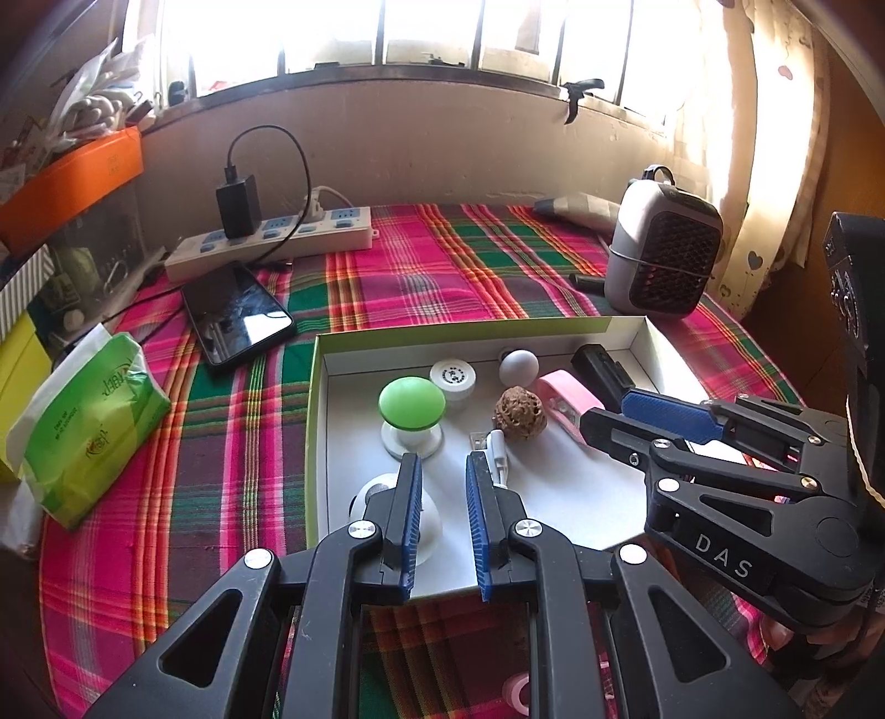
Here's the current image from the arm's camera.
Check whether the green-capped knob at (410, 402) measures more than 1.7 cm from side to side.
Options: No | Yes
Yes

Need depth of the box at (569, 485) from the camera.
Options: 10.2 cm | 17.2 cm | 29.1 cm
17.2 cm

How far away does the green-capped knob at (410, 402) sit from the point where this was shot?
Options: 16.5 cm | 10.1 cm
16.5 cm

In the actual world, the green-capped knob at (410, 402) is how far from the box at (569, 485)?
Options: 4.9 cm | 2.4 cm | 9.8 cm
9.8 cm

